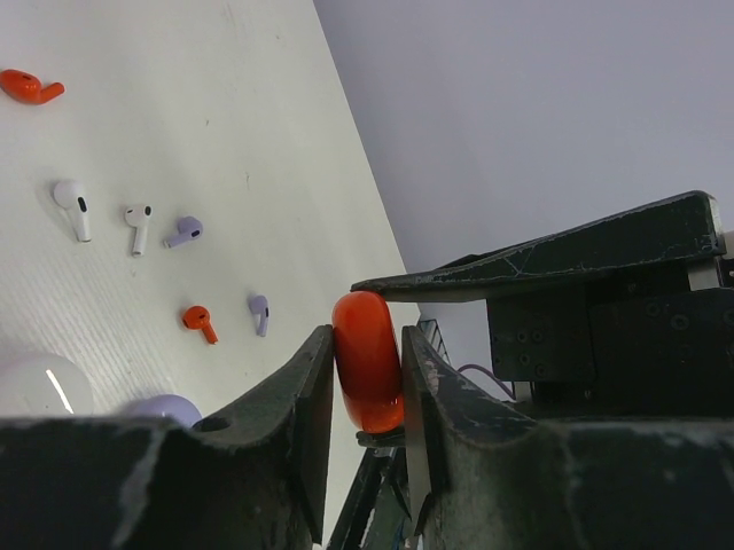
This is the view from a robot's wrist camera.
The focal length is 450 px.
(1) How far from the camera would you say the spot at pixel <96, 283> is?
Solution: 239 millimeters
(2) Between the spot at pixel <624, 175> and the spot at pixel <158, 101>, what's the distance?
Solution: 664 millimeters
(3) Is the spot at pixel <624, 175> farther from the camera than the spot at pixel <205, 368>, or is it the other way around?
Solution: The spot at pixel <624, 175>
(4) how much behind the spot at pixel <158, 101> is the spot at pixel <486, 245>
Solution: 476 millimeters
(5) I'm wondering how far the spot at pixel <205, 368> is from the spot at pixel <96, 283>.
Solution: 91 millimeters
